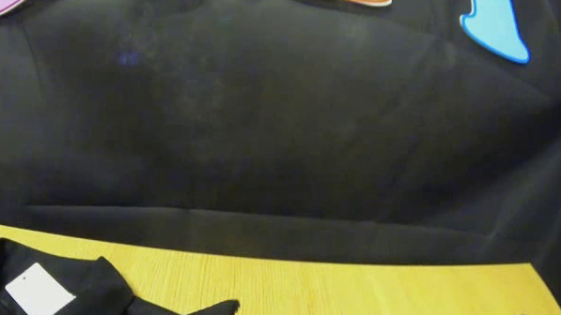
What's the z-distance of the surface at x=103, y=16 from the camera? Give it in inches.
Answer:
12.9 in
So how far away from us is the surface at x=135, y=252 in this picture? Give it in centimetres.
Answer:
26.9 cm
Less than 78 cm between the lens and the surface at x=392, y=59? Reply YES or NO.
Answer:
YES
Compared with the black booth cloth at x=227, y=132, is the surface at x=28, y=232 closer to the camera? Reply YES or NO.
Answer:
YES
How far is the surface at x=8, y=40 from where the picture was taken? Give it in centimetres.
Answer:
30.2 cm
